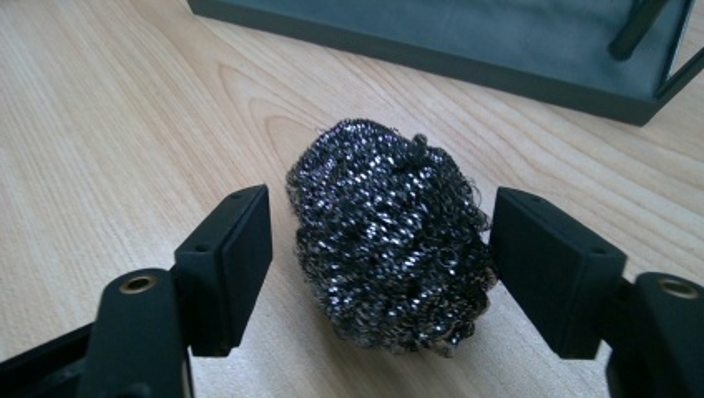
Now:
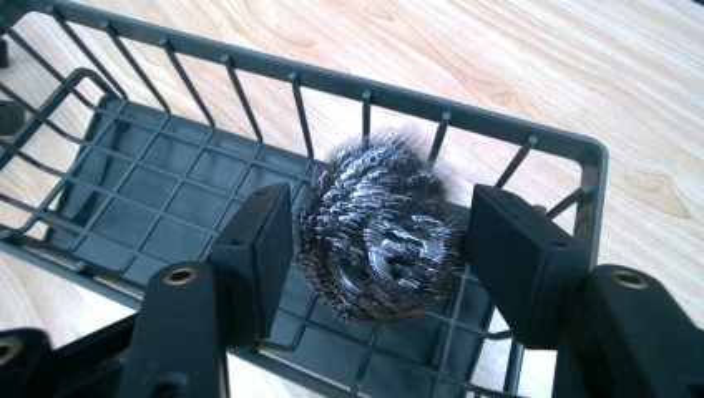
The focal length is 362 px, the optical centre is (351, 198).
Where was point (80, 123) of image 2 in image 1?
out of view
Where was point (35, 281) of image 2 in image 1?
[173, 30]
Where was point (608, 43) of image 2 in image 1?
out of view
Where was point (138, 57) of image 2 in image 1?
out of view
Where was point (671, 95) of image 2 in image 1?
out of view
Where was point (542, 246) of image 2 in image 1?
on the gripper
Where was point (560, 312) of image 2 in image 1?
on the gripper
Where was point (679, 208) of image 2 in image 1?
out of view
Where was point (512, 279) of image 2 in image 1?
on the gripper
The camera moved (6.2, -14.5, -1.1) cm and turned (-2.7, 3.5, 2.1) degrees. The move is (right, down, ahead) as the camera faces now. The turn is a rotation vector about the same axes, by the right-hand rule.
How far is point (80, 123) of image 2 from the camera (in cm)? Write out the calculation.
Same point in image 1: out of view, so can't triangulate
Estimated depth ~ 24.7 cm
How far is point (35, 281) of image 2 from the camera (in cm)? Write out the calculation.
Same point in image 1: (173, 30)
Lens distortion: small
Without the rotation = (173, 30) rotated by (2.7, -3.5, -2.1) degrees = (133, 10)
Parallax in y = 10 - 281 = -271 px
Pixels from centre = 10 - 198 = -188 px
Depth = (focal length * move down - pixels from centre * move ahead) / parallax = (362 * (-14.5) - (-188) * (-1.1)) / (-271) = (-5249 - 206.8) / (-271) = -5455.8 / (-271) = 20.1 cm
